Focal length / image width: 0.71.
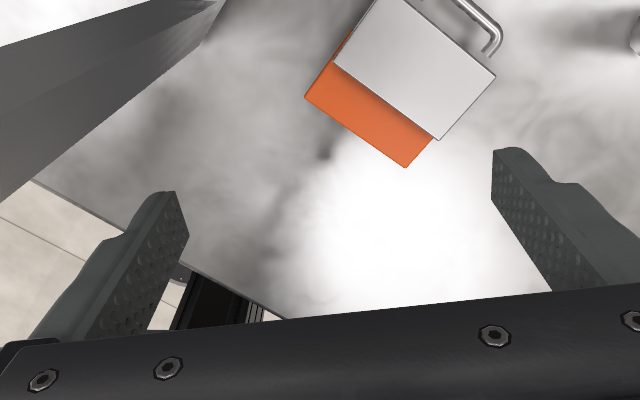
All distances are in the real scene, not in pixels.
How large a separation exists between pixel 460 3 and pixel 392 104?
0.252 ft

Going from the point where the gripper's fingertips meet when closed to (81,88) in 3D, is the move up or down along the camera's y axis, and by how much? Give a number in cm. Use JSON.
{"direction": "up", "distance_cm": 3.0}

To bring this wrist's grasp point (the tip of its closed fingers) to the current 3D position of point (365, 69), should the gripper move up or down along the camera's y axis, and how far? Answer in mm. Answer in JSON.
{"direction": "up", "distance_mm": 88}

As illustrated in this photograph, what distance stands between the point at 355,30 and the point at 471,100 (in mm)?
96

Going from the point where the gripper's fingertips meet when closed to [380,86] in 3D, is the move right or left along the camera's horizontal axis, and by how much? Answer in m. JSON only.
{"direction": "right", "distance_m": 0.038}

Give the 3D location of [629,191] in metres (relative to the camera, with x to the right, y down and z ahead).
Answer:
(0.257, -0.007, 0.379)

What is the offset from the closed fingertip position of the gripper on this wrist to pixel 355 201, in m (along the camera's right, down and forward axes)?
(0.025, 0.003, 0.222)

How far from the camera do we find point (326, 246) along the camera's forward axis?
0.408m

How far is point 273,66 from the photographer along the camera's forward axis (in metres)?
0.332

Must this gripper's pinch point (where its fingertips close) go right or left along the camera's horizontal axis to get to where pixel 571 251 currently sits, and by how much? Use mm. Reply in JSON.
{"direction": "right", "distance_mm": 54}

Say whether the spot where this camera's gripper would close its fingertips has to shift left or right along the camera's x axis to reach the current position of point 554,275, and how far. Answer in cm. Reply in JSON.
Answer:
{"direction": "right", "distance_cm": 5.5}

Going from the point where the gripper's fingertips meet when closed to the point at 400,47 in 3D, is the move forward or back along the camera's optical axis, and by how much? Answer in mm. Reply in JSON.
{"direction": "forward", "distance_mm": 143}

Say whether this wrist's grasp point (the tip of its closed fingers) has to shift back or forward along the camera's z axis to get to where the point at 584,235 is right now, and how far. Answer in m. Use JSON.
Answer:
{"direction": "back", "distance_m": 0.058}

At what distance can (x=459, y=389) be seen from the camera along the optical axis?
0.201 feet

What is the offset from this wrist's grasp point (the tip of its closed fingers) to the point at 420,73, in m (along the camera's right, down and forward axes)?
(0.065, -0.085, 0.152)

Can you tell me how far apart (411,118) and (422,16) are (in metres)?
0.069

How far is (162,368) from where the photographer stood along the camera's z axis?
0.071 m

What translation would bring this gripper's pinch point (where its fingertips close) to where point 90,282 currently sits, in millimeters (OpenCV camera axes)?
(-64, 23, -46)

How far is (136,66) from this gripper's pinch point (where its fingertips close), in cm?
9.3

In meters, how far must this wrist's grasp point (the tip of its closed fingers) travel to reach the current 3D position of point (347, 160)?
0.207
